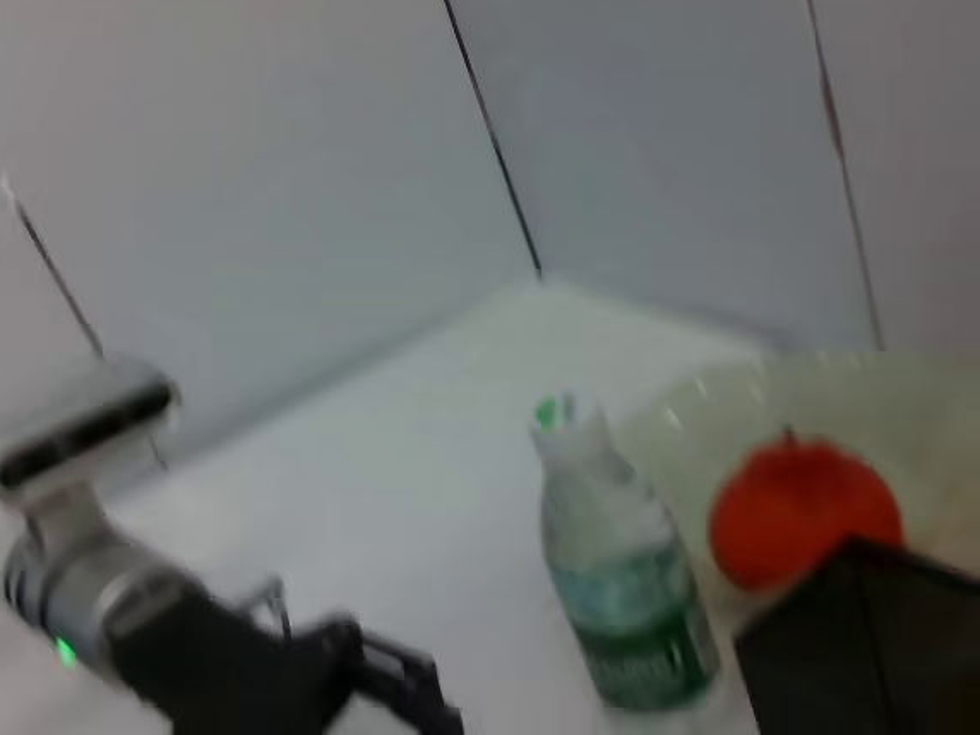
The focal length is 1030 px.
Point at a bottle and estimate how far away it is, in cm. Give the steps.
Position in the image: (615, 559)
Opposite edges: (550, 573), (675, 532)
Size in pixels = √((675 − 550)² + (573 − 532)²) = 132 px
Physical size ≈ 5.6 cm
Depth = focal length × physical size / size in pixels = 1030 × 5.6 / 132 = 43.7 cm
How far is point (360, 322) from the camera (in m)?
0.966
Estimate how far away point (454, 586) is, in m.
0.636
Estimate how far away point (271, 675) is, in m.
0.400
